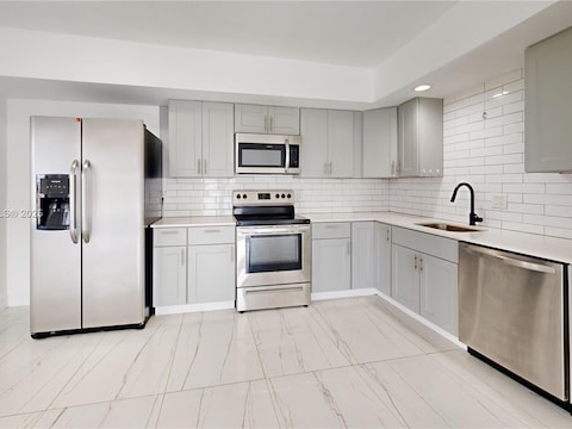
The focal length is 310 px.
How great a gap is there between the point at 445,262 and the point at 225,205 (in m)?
2.33

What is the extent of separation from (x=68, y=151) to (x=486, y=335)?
133 inches

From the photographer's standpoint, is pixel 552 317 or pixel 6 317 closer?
pixel 552 317

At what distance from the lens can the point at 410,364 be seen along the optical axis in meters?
2.21

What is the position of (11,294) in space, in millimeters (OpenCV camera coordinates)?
(-2874, 840, 3144)

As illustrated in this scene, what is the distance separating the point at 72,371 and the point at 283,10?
9.56 ft

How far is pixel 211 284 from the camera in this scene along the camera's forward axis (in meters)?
3.08

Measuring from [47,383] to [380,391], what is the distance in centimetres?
205

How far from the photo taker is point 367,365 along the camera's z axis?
218cm

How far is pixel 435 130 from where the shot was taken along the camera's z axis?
3.37 meters

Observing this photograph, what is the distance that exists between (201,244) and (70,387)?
1484 millimetres

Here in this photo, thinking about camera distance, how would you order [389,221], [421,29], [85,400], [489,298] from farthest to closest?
[389,221]
[421,29]
[489,298]
[85,400]

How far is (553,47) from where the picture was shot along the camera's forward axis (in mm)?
1947

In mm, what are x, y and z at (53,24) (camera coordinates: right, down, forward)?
(-1836, -1495, 2383)

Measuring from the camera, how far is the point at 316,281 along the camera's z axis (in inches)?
134

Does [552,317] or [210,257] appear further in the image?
[210,257]

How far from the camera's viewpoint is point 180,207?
3570mm

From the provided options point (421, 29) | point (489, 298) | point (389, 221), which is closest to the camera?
point (489, 298)

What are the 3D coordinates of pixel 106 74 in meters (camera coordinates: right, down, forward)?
(-1.55, -1.21, 2.64)

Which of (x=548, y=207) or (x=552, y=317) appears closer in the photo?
(x=552, y=317)

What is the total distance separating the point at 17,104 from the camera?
309 cm

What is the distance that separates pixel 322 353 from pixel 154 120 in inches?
115

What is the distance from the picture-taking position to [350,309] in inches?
126
